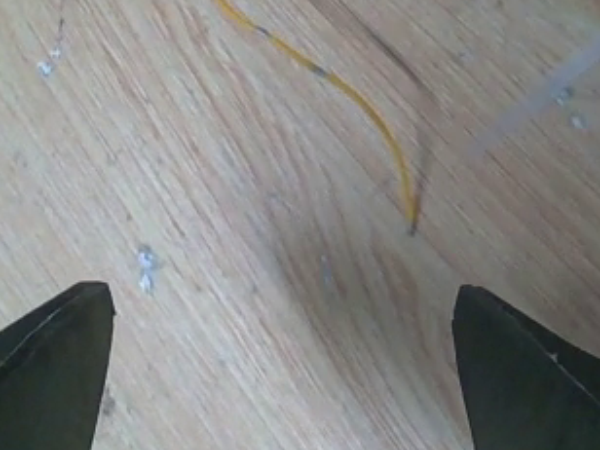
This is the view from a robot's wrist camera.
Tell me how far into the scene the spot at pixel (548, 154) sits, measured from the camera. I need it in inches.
6.7 in
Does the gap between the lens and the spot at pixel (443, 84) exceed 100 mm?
yes
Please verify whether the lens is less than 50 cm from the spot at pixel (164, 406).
yes
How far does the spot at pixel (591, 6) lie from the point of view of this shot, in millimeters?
165 mm
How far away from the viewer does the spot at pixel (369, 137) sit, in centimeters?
18.3 cm
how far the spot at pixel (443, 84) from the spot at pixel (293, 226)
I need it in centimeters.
5.0 cm
